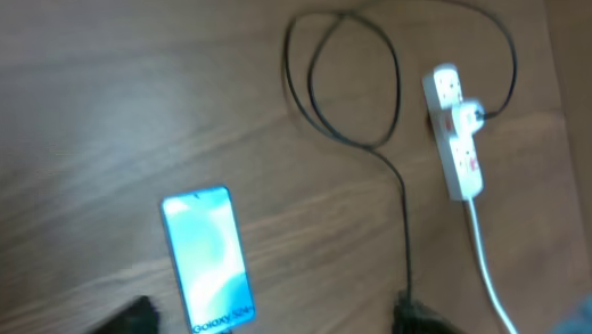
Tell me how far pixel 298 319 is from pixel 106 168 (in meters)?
0.286

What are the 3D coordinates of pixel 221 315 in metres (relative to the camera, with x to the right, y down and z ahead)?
(-0.082, 0.163, 0.397)

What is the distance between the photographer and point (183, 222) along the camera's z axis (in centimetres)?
38.4

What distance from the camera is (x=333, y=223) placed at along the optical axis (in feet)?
1.609

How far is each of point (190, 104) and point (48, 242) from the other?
0.195m

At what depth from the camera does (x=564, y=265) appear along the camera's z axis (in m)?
0.774

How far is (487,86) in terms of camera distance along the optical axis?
681 millimetres

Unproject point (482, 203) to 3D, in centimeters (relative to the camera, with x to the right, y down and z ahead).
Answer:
(32.2, 6.4, 65.2)

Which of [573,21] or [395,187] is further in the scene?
[573,21]

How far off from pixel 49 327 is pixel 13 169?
0.149m

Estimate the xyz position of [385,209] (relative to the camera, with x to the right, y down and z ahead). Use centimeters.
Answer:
(12.8, 6.1, 53.9)

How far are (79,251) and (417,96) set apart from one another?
502mm

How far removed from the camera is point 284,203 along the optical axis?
455 millimetres

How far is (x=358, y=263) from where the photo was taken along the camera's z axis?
19.96 inches

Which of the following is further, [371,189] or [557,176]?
[557,176]

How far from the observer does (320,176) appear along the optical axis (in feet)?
1.594

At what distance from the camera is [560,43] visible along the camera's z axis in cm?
78.4

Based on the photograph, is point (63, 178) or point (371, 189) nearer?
point (63, 178)

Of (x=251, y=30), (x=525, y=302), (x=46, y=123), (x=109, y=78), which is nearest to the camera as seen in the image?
(x=46, y=123)

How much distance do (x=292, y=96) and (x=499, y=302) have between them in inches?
20.22

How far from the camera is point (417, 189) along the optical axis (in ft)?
1.882

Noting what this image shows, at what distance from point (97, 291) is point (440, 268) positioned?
0.488 metres

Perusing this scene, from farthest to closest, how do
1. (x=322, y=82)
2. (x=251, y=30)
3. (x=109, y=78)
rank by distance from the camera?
(x=322, y=82) > (x=251, y=30) > (x=109, y=78)
